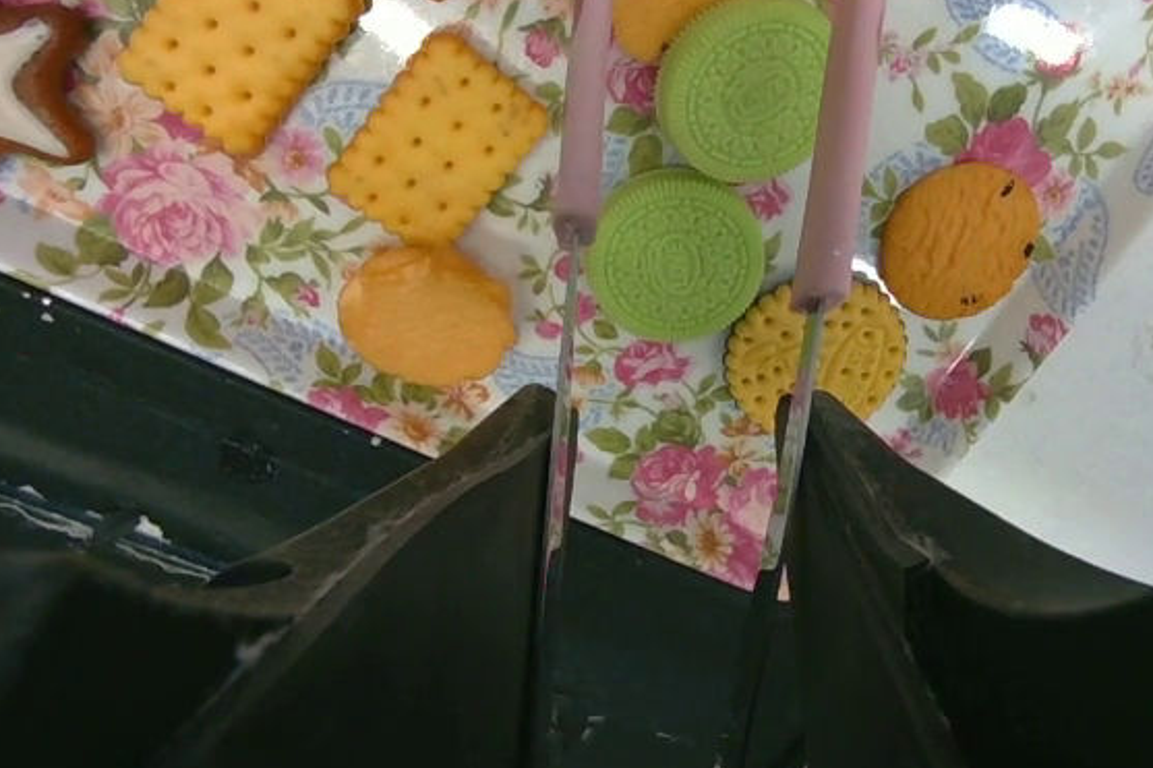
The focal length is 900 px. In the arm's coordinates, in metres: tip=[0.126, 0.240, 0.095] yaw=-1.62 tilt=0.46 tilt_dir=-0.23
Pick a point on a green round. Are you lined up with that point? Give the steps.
Green round: pixel (742, 69)
Where the gripper would land: (648, 232)
Offset right in the image ≈ 0.020 m
Offset up in the image ≈ 0.040 m
Image right, in the arm's axes = (cos(yaw), sin(yaw)) = (cos(-1.62), sin(-1.62)) = (-0.049, -0.999)
Image up, in the arm's axes = (-sin(yaw), cos(yaw)) = (0.999, -0.049)
Move = offset right · image right + offset up · image up = 0.020 · (-0.049, -0.999) + 0.040 · (0.999, -0.049) = (0.039, -0.022) m
New position = tip + move = (0.126, 0.240) + (0.039, -0.022) = (0.165, 0.218) m
Distance to move = √(0.039² + (-0.022)²) = 0.045 m
Lined up (within 0.02 m)? 0.045 ≥ 0.02, so no
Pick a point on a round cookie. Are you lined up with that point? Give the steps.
Round cookie: pixel (961, 228)
Where the gripper would land: (648, 232)
Offset right in the image ≈ 0.079 m
Offset up in the image ≈ -0.002 m
Image right, in the arm's axes = (cos(yaw), sin(yaw)) = (cos(-1.62), sin(-1.62)) = (-0.049, -0.999)
Image up, in the arm's axes = (-sin(yaw), cos(yaw)) = (0.999, -0.049)
Move = offset right · image right + offset up · image up = 0.079 · (-0.049, -0.999) + (-0.002) · (0.999, -0.049) = (-0.006, -0.079) m
New position = tip + move = (0.126, 0.240) + (-0.006, -0.079) = (0.120, 0.161) m
Distance to move = √((-0.006)² + (-0.079)²) = 0.079 m
Lined up (within 0.02 m)? 0.079 ≥ 0.02, so no
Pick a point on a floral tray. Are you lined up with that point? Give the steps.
Floral tray: pixel (1087, 25)
Where the gripper would land: (648, 232)
Offset right in the image ≈ 0.108 m
Offset up in the image ≈ 0.046 m
Image right, in the arm's axes = (cos(yaw), sin(yaw)) = (cos(-1.62), sin(-1.62)) = (-0.049, -0.999)
Image up, in the arm's axes = (-sin(yaw), cos(yaw)) = (0.999, -0.049)
Move = offset right · image right + offset up · image up = 0.108 · (-0.049, -0.999) + 0.046 · (0.999, -0.049) = (0.041, -0.110) m
New position = tip + move = (0.126, 0.240) + (0.041, -0.110) = (0.167, 0.130) m
Distance to move = √(0.041² + (-0.110)²) = 0.117 m
Lined up (within 0.02 m)? 0.117 ≥ 0.02, so no
